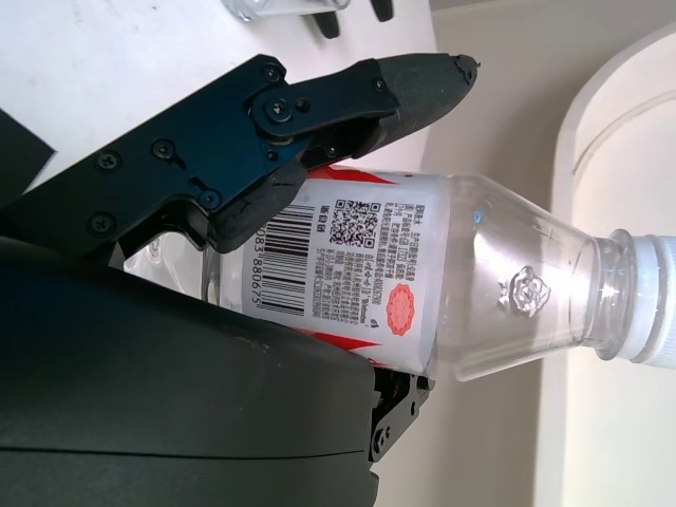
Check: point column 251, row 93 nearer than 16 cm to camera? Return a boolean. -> True
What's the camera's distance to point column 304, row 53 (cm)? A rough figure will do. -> I'd say 42 cm.
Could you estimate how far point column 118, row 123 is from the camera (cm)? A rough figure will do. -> That's 24 cm.
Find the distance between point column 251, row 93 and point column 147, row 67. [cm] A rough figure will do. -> Best guess: 22 cm.
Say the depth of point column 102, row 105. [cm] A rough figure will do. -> I'd say 23 cm.
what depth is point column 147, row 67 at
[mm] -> Roughly 254 mm from the viewpoint.
